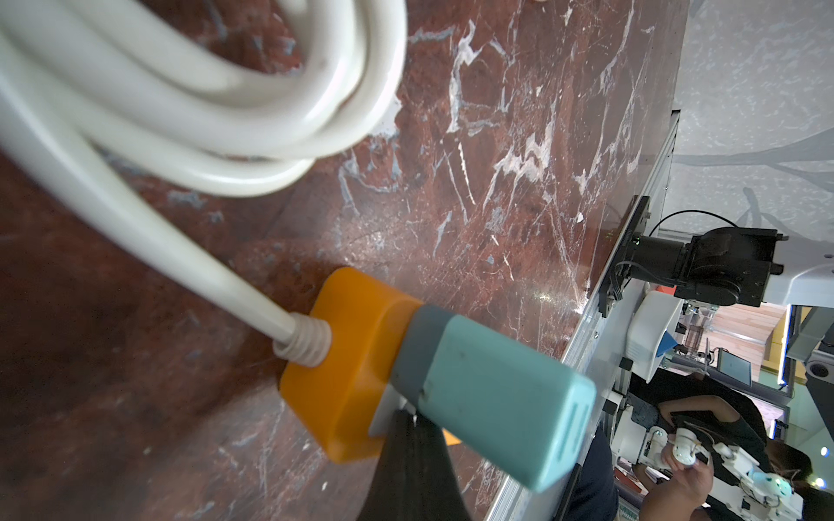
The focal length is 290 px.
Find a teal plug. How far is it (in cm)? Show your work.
Position in the image: (511, 400)
Endpoints: (467, 443), (517, 342)
Size in the image = √((517 − 467)² + (443 − 342)²) = 113 px
Actual size ≈ 2.5 cm
Distance from the camera = focal length × actual size ÷ size in the image = 290 × 2.5 ÷ 113 = 6.4 cm
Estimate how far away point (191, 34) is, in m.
0.064
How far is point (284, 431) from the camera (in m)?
0.103
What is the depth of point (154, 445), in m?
0.076
